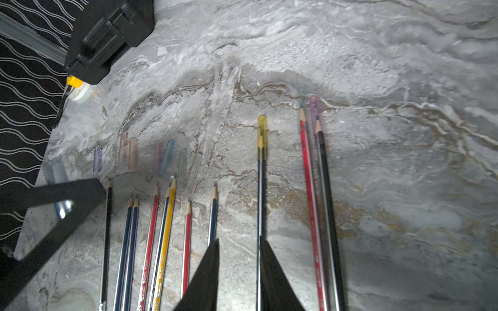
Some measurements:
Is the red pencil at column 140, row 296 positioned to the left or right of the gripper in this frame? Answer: Left
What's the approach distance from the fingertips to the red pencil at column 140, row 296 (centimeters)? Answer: 5.0 centimeters
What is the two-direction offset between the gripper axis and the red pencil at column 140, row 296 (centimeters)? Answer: Left by 12.0 centimeters, down by 14.8 centimeters
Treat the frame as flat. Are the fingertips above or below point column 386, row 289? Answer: Above
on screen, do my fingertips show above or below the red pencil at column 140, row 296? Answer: Above
